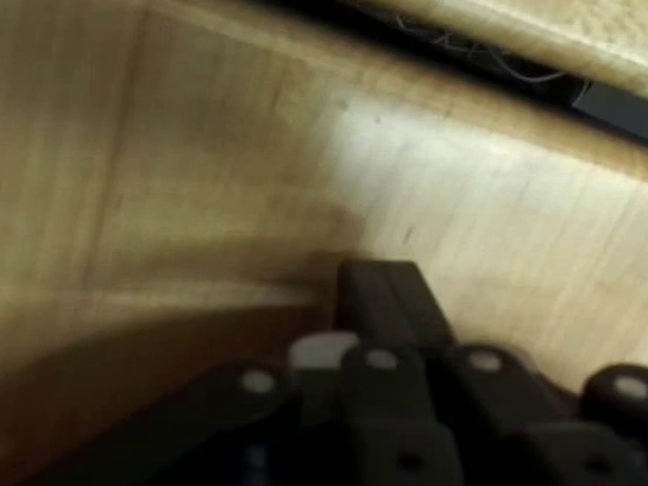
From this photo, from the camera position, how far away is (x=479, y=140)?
0.583 feet

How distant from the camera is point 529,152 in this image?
0.183 meters

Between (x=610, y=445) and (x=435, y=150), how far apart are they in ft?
0.272

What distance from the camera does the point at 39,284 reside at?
158 millimetres

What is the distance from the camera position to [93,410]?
0.174 meters

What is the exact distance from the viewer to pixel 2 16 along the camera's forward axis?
13.6 centimetres

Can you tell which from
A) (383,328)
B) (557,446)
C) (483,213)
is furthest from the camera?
(483,213)

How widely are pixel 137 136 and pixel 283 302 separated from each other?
1.87 inches

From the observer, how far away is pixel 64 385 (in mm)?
169

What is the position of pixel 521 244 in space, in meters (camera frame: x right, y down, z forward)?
(0.042, 0.000, 0.192)

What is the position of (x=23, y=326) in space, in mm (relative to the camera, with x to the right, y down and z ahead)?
(-57, 16, 161)

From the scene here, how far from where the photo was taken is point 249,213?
0.167m

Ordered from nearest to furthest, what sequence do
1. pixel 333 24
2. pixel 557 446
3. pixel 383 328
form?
pixel 557 446, pixel 383 328, pixel 333 24

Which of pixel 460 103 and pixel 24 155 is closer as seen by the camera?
pixel 24 155

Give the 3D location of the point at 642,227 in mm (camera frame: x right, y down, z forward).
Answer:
(69, -4, 201)

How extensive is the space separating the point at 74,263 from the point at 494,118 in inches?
3.43

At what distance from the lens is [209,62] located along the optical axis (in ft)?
0.499

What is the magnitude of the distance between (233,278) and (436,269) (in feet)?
0.145

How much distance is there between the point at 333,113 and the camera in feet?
0.540

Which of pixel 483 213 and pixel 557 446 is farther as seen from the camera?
pixel 483 213

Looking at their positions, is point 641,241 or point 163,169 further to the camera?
point 641,241

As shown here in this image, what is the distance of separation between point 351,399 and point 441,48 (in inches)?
3.34

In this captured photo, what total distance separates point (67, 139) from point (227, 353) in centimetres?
5.7
